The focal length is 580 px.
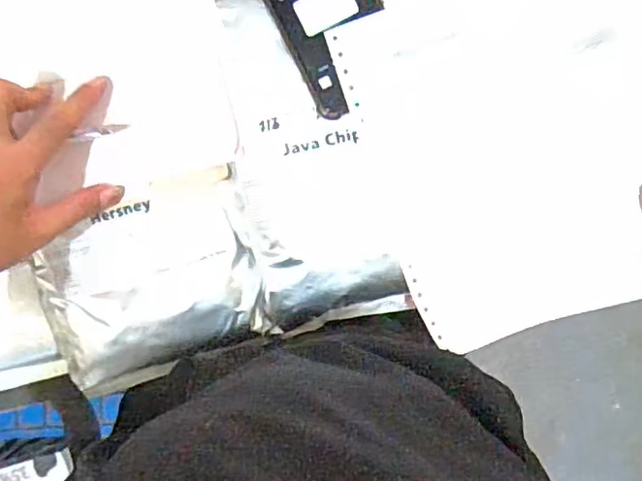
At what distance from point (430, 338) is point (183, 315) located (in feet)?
0.68

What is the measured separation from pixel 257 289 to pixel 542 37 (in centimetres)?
30.6

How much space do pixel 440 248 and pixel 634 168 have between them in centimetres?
16.2

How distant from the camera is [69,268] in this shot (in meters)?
0.51

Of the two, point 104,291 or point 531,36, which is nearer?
point 531,36

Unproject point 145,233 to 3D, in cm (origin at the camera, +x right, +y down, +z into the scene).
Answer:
(-14.3, -0.6, 49.2)

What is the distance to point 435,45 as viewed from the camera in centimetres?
42.2

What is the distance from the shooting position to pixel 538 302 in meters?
0.46

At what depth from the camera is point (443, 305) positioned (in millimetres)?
472

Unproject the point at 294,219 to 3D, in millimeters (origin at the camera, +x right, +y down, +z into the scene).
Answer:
(-21, -17, 467)

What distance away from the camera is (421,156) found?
451 millimetres

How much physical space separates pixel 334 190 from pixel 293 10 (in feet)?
0.46

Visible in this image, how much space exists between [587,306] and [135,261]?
1.228ft

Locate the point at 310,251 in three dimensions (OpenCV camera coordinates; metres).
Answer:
(-0.008, 0.009, 0.471)

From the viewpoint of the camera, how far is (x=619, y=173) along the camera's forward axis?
43.2cm

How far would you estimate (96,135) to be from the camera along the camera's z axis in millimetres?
463

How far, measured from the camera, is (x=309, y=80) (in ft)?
1.44

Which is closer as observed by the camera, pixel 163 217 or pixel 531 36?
pixel 531 36

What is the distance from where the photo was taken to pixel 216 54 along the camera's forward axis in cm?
45.0

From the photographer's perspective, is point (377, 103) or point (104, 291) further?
point (104, 291)

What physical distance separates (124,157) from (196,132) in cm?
6.2
